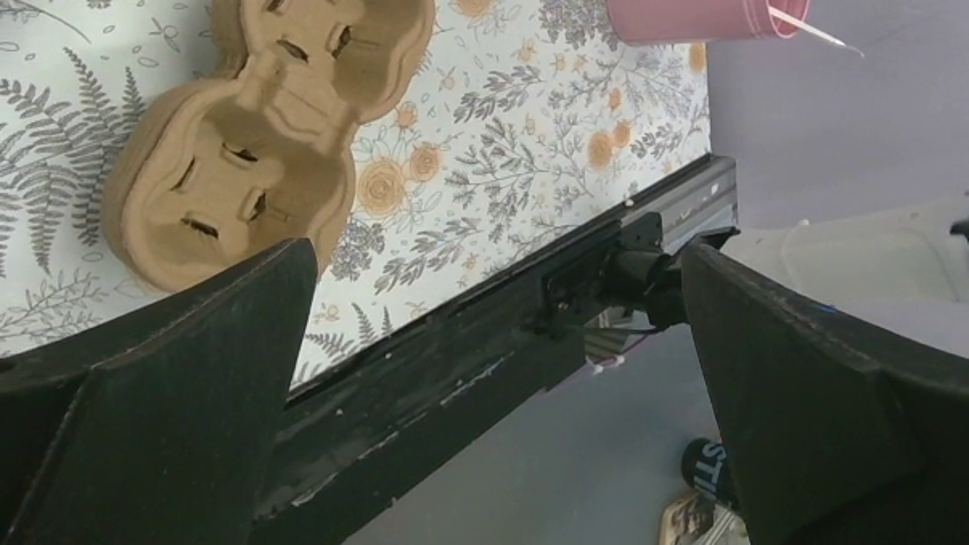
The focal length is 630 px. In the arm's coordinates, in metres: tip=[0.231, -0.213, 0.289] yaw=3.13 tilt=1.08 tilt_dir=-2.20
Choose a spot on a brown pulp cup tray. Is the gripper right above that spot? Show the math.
Brown pulp cup tray: pixel (237, 164)
Spot straight below the gripper: (124, 186)
Gap right in the picture ≈ 0.044 m
Gap up in the picture ≈ 0.011 m
Picture right, in the arm's axes = (cos(yaw), sin(yaw)) = (cos(3.13), sin(3.13)) = (-1.000, 0.012)
Picture up, in the arm's axes = (-sin(yaw), cos(yaw)) = (-0.012, -1.000)
Move = gap right × picture right + gap up × picture up = 0.044 × (-1.000, 0.012) + 0.011 × (-0.012, -1.000) = (-0.044, -0.010) m
New position = tip + move = (0.231, -0.213) + (-0.044, -0.010) = (0.187, -0.223) m
Distance to move = √((-0.044)² + (-0.010)²) = 0.045 m
Lined up (within 0.02 m)? 0.045 ≥ 0.02, so no
